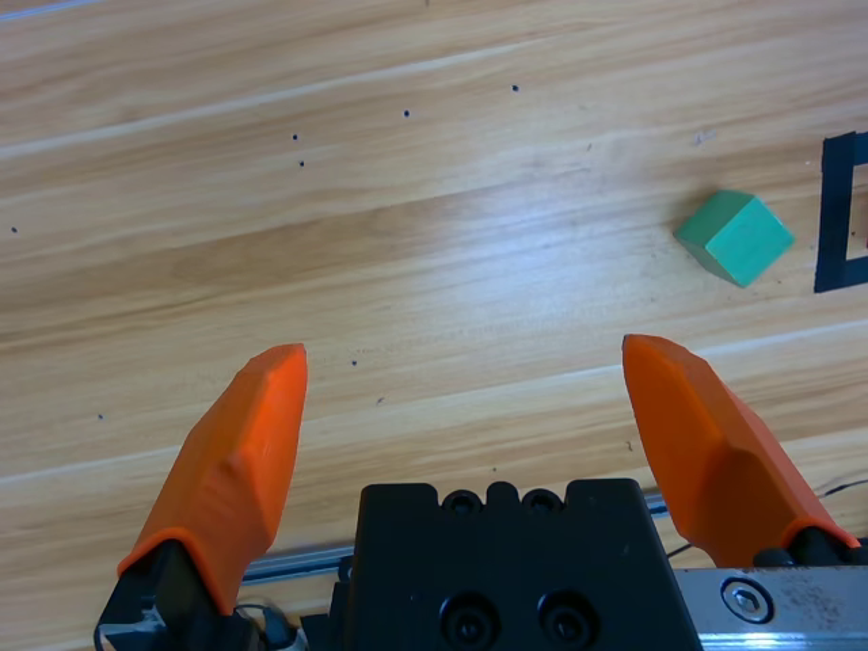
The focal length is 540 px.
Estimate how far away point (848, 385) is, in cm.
39.4
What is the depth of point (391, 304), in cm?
36.3
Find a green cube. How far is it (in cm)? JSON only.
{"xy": [734, 233], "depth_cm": 31.1}
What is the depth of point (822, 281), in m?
0.366
